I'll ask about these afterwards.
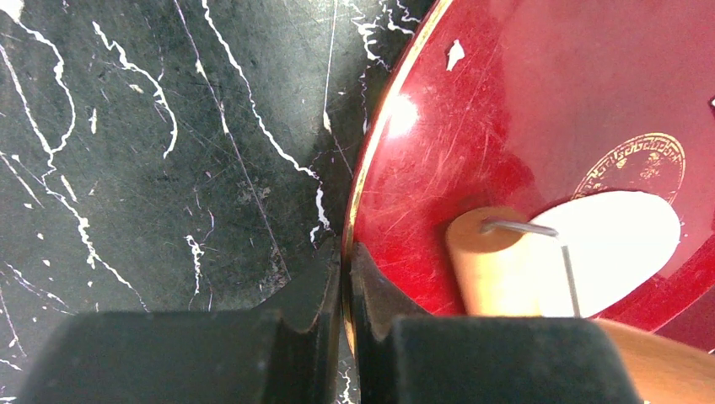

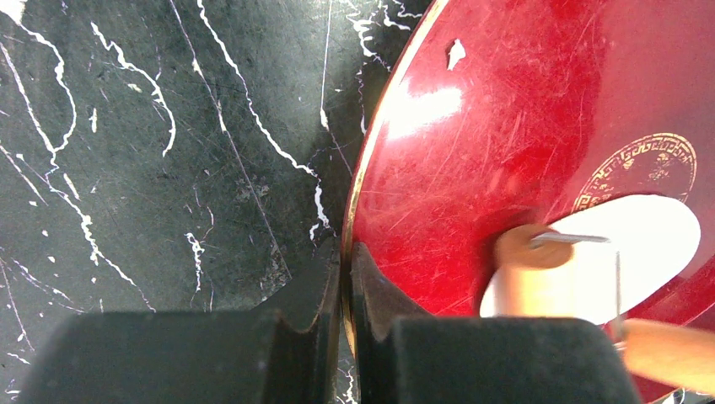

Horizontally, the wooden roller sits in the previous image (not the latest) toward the right.
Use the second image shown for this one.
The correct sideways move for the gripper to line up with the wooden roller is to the right.
